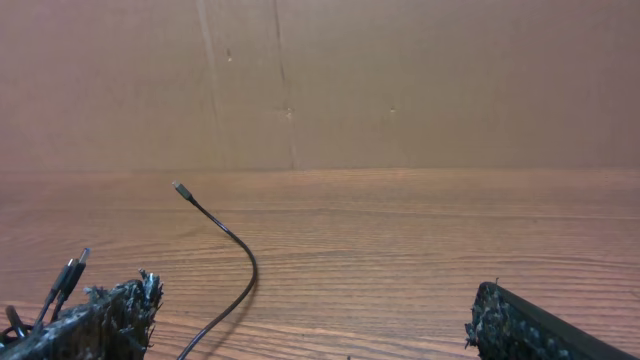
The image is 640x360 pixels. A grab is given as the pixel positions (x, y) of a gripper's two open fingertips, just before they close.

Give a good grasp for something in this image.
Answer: [[37, 306], [113, 280]]

